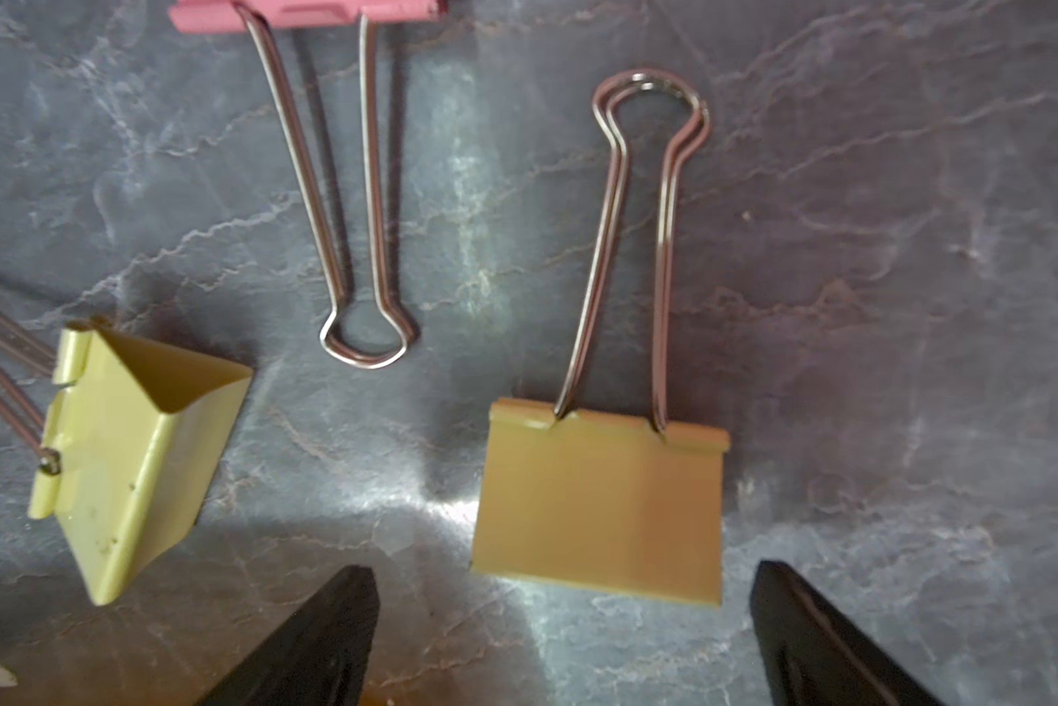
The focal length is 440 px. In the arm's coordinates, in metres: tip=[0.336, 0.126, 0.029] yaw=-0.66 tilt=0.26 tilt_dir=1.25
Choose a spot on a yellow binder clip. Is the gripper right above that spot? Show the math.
Yellow binder clip: pixel (602, 489)
Spot straight below the gripper: (567, 535)
Offset right in the image ~ 0.009 m
Offset up in the image ~ 0.023 m
Image right, in the arm's axes = (cos(yaw), sin(yaw)) = (cos(-0.66), sin(-0.66)) = (0.790, -0.613)
Image up, in the arm's axes = (-sin(yaw), cos(yaw)) = (0.613, 0.790)
Move = offset right * image right + offset up * image up = 0.009 * (0.790, -0.613) + 0.023 * (0.613, 0.790) = (0.021, 0.013) m
New position = tip + move = (0.336, 0.126) + (0.021, 0.013) = (0.357, 0.139) m
Distance to move = sqrt(0.021**2 + 0.013**2) = 0.025 m
Lined up (within 0.02 m)? 0.025 >= 0.02, so no
